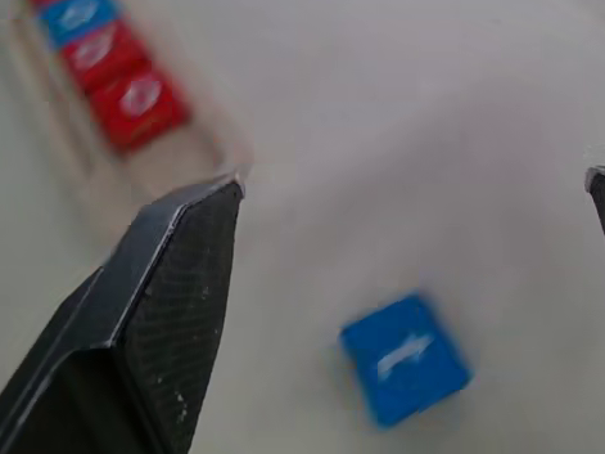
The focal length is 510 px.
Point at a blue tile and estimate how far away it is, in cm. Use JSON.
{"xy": [410, 365], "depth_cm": 14.3}
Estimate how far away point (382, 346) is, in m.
0.148
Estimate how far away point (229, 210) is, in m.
0.091
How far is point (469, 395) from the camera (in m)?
0.143
